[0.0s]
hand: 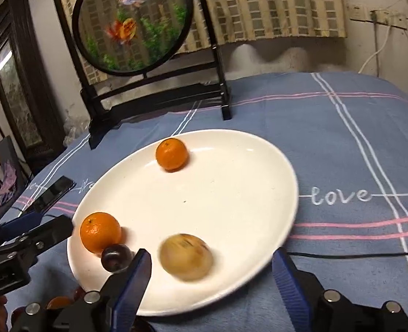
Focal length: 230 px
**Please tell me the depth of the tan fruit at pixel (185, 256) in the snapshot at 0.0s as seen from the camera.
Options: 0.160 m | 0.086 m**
0.160 m

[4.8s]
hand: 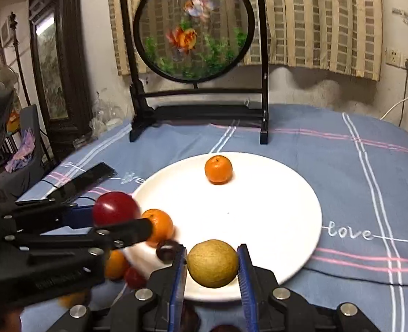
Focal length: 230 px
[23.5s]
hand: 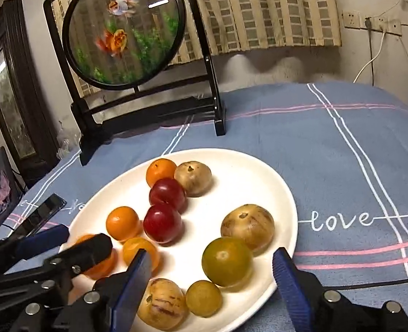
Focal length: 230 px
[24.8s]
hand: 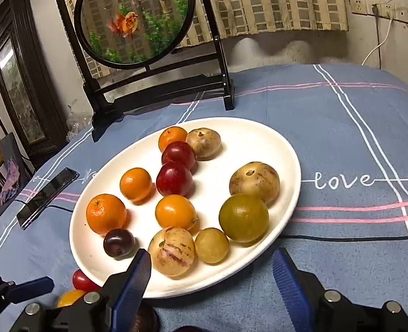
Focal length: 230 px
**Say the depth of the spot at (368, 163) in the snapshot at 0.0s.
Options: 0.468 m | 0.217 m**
0.217 m

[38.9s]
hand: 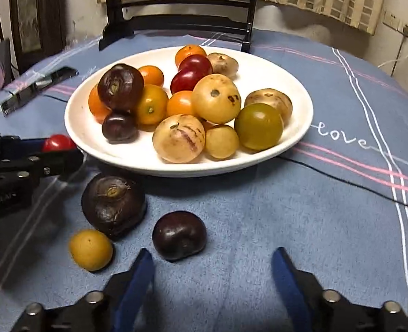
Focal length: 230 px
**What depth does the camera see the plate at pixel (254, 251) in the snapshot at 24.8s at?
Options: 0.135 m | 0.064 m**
0.135 m

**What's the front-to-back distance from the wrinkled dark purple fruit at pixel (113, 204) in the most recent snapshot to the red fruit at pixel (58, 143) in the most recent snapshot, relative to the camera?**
0.021 m.

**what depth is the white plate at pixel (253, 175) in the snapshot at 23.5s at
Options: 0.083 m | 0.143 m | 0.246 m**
0.246 m

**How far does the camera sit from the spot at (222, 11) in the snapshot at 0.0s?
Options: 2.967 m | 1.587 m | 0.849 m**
0.849 m

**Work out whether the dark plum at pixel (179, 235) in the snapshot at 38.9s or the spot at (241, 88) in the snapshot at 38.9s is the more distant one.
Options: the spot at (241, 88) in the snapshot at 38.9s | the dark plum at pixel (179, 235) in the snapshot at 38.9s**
the spot at (241, 88) in the snapshot at 38.9s

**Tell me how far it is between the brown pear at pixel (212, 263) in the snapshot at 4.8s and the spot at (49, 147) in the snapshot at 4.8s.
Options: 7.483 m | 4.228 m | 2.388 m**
2.388 m

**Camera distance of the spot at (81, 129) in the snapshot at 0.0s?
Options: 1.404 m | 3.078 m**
1.404 m

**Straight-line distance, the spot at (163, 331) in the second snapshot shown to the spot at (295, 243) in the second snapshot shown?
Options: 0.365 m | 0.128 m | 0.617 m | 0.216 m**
0.216 m

